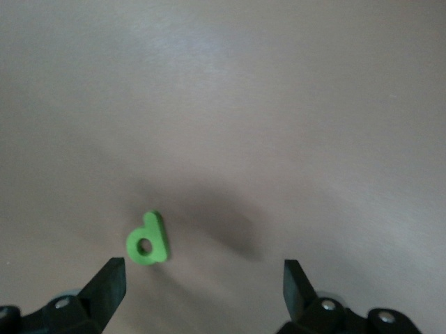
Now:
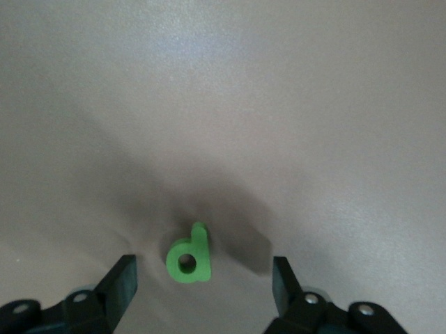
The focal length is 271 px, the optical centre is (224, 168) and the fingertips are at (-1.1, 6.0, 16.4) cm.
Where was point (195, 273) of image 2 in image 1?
[153, 255]
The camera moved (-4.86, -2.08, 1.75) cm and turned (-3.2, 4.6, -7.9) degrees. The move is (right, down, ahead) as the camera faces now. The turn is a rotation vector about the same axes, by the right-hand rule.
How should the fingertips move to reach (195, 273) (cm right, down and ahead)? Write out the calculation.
Same point in image 1: (153, 255)
Lens distortion: small
Corrected for the turn = (153, 255) rotated by (3.2, -4.6, 7.9) degrees = (120, 229)
Disparity in x = 120 − 195 = -75 px
Pixels from centre = 120 − 224 = -104 px
Depth = (focal length × move right − pixels from centre × move ahead) ÷ disparity = (271 × (-4.86) − (-104) × 1.75) ÷ (-75) = (-1317.06 − (-182)) ÷ (-75) = -1135.06 ÷ (-75) = 15.1 cm
Right of the camera = (x − centre x) × depth ÷ focal length = (195 − 224) × 15.1 ÷ 271 = -1.6 cm
Down from the camera = (y − centre y) × depth ÷ focal length = (273 − 168) × 15.1 ÷ 271 = 5.9 cm
Offset = (right, down, depth) − fingertips = (-1.6, 5.9, 15.1) − (-1.1, 6.0, 16.4) = (-0.5, -0.1, -1.3) cm
If I closed now, would that point be between the fingertips? yes
